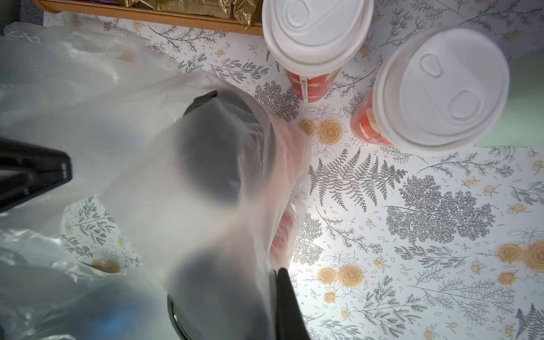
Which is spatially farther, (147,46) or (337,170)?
(147,46)

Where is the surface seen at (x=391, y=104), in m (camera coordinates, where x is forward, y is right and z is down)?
(0.146, 0.089, -0.048)

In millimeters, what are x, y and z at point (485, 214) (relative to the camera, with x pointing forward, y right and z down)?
(298, 332, 62)

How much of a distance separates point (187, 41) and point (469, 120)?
0.411 meters

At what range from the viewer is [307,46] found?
15.0 centimetres

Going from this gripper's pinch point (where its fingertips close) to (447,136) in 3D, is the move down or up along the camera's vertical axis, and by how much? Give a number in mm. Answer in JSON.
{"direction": "up", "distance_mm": 75}

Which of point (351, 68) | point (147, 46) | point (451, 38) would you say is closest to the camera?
point (451, 38)

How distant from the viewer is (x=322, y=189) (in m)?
0.333

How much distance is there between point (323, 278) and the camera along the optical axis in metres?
0.345

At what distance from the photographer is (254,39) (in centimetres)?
32.8

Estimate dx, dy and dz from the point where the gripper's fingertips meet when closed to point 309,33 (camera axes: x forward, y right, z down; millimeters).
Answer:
(53, 27, -151)

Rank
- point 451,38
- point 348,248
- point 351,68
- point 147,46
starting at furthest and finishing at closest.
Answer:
point 147,46
point 348,248
point 351,68
point 451,38

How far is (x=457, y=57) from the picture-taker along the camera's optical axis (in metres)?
0.132

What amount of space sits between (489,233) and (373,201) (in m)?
0.178

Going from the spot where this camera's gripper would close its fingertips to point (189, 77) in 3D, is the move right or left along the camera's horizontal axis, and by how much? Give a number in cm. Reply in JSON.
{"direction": "left", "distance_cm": 15.7}

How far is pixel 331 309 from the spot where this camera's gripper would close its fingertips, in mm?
329

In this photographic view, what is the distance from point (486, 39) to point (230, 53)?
1.061 ft

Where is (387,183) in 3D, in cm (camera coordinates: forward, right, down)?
(31.6, 18.7, 1.9)

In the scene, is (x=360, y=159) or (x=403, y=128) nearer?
(x=403, y=128)

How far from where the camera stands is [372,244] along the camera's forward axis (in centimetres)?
32.8

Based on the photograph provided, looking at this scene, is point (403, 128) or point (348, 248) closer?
point (403, 128)

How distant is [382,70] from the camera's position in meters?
0.151

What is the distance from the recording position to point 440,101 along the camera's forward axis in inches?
5.39

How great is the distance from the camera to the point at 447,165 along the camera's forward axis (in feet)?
0.985

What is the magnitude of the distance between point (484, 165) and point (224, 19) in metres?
0.460

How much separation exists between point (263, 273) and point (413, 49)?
0.565ft

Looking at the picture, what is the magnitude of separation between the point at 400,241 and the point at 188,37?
1.642 ft
